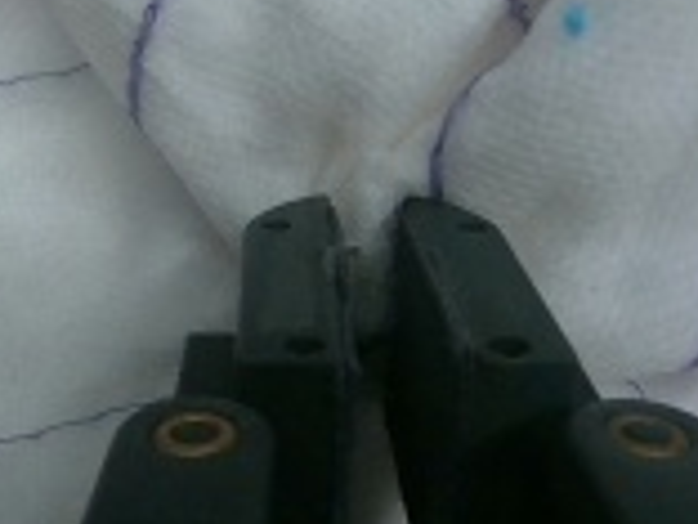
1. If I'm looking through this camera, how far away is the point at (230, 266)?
Roughly 100 millimetres.
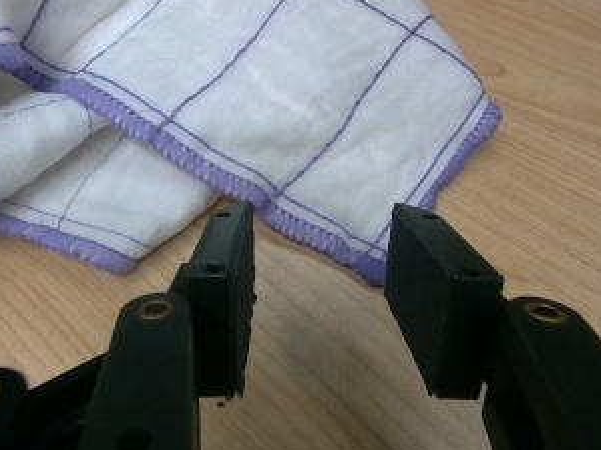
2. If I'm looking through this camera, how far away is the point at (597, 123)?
Roughly 187 millimetres.
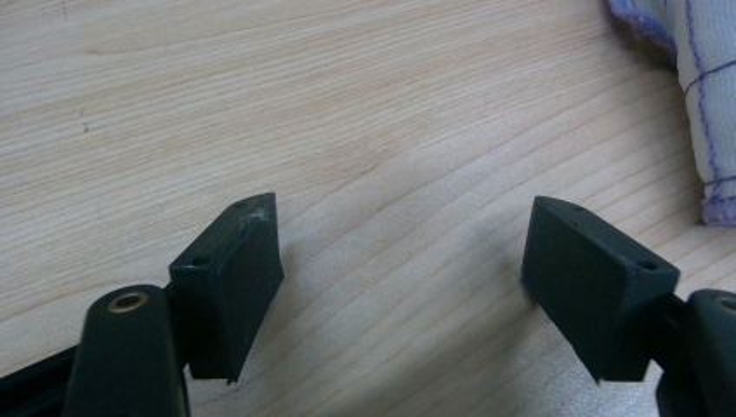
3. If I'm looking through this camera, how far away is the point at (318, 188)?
Roughly 115 millimetres.
